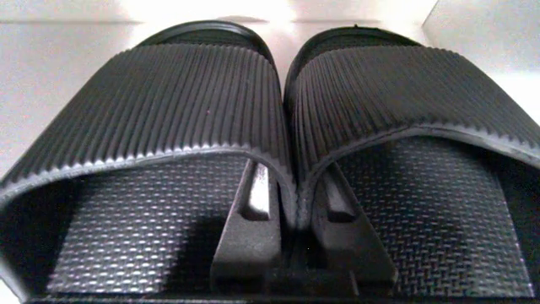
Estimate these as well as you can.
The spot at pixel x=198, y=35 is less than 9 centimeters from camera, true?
No.

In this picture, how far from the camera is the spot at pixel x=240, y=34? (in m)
The spot at pixel x=240, y=34 sits about 0.174 meters away.

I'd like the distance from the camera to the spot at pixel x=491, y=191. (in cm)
About 12.8 centimeters from the camera.

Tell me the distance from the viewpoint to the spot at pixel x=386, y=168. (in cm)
I'd estimate 13.3 centimeters.

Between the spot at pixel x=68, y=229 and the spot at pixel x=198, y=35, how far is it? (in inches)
It's about 4.9 inches.

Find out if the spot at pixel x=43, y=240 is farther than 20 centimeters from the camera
No.

